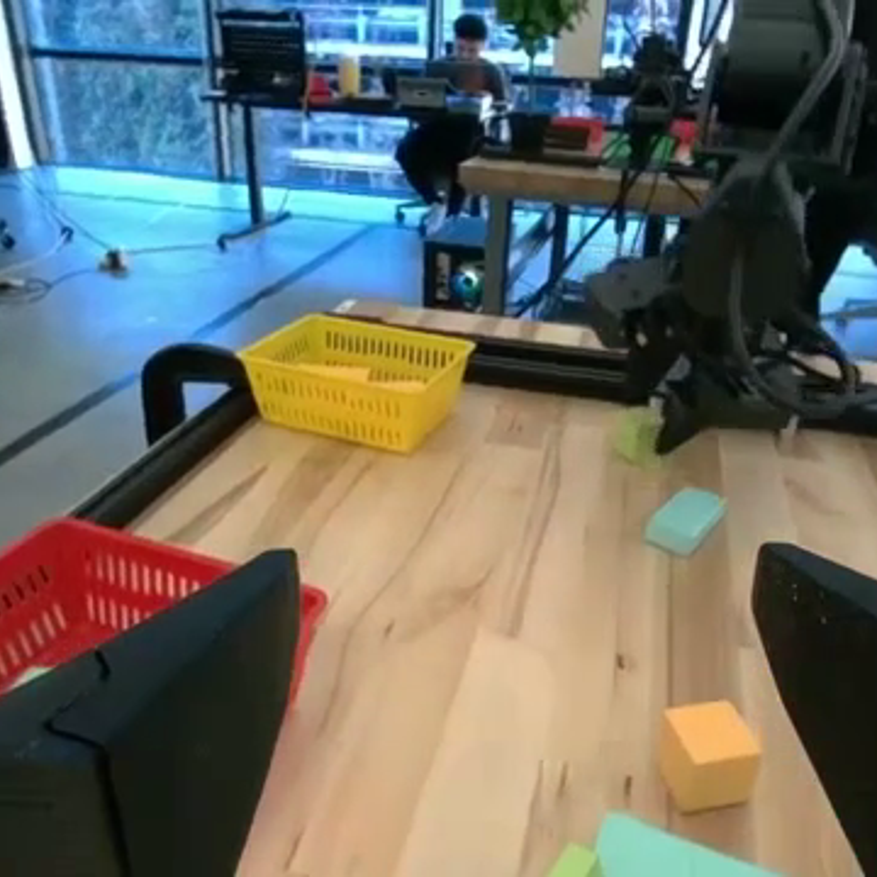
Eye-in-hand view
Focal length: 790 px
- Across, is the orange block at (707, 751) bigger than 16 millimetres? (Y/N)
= Y.
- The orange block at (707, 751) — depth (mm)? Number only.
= 311
